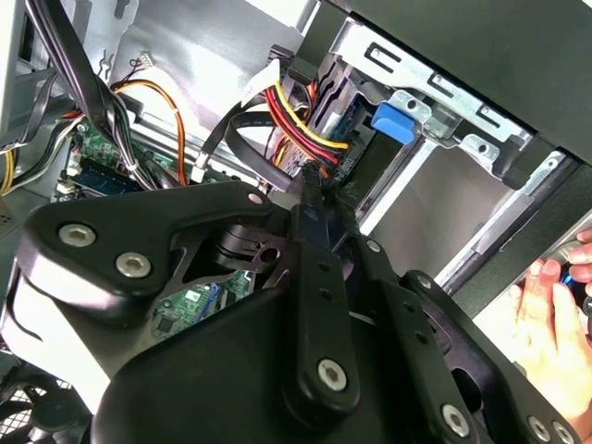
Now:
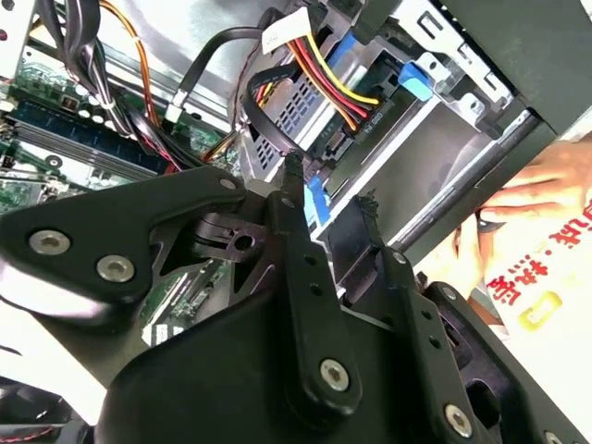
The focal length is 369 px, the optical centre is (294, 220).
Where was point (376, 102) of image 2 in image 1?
[346, 146]
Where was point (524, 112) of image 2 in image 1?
[555, 154]
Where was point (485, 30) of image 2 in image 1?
[454, 55]
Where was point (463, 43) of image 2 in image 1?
[434, 75]
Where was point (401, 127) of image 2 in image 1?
[394, 177]
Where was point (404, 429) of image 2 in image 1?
on the gripper
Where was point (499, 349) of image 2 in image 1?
on the gripper
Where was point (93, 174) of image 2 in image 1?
hidden
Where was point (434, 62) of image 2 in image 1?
[412, 100]
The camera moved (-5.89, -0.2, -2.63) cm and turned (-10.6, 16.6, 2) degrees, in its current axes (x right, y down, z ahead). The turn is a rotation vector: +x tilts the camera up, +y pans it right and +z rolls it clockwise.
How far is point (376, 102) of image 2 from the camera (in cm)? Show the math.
Match in image 1: (346, 146)
Lens distortion: small
Without the rotation = (346, 146) rotated by (10.6, -16.6, -2) degrees = (234, 71)
Disparity in x = 234 - 376 = -142 px
Pixels from centre = 234 - 294 = -60 px
Depth = (focal length × move right - pixels from centre × move ahead) / disparity = (369 × (-5.89) - (-60) × (-2.63)) / (-142) = (-2173.41 - 157.8) / (-142) = -2331.21 / (-142) = 16.4 cm
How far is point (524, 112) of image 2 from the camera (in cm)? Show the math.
Match in image 1: (555, 154)
Lens distortion: small
Without the rotation = (555, 154) rotated by (10.6, -16.6, -2) degrees = (424, 88)
Disparity in x = 424 - 524 = -100 px
Pixels from centre = 424 - 294 = 130 px
Depth = (focal length × move right - pixels from centre × move ahead) / disparity = (369 × (-5.89) - 130 × (-2.63)) / (-100) = (-2173.41 - (-341.9)) / (-100) = -1831.51 / (-100) = 18.3 cm
